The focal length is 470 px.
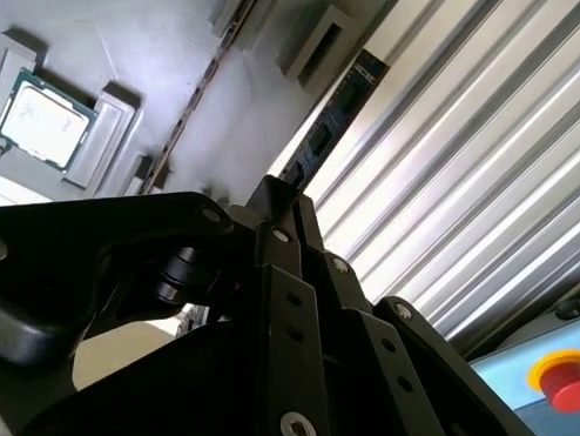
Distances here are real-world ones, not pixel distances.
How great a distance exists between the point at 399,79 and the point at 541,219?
12.6 centimetres

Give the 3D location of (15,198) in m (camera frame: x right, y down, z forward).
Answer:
(-0.153, -0.011, 0.249)

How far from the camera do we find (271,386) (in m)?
0.066

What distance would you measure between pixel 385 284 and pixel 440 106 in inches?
4.50

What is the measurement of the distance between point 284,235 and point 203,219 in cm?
2.5

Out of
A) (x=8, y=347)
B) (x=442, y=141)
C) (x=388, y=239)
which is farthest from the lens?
(x=388, y=239)

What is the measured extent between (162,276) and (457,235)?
221 mm

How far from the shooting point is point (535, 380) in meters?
0.284

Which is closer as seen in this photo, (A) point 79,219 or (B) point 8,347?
(B) point 8,347

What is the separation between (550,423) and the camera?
0.323m

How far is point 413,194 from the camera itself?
0.875 feet

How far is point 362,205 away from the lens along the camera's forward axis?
26.8 cm

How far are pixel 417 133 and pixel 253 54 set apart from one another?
0.314 feet

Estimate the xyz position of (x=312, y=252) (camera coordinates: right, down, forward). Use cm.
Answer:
(0.6, 0.9, 12.6)

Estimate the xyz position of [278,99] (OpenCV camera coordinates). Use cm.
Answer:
(-0.6, -5.8, 22.9)

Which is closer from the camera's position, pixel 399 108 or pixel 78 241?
pixel 78 241

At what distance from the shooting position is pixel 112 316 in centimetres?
9.6

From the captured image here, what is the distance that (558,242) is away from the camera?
29.2 cm

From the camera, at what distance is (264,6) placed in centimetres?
19.2

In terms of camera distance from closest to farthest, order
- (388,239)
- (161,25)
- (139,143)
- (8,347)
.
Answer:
(8,347), (161,25), (139,143), (388,239)

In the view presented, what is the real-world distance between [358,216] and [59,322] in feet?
0.721

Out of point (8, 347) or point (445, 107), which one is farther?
point (445, 107)

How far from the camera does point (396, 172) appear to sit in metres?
0.259
